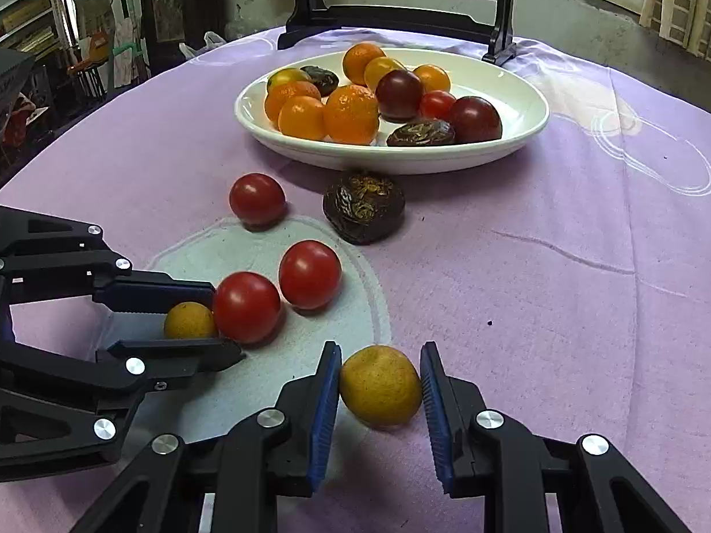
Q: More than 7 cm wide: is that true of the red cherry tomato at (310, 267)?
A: Nope.
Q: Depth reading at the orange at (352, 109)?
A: 20.9 cm.
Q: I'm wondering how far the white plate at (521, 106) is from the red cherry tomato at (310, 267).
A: 23.5 cm.
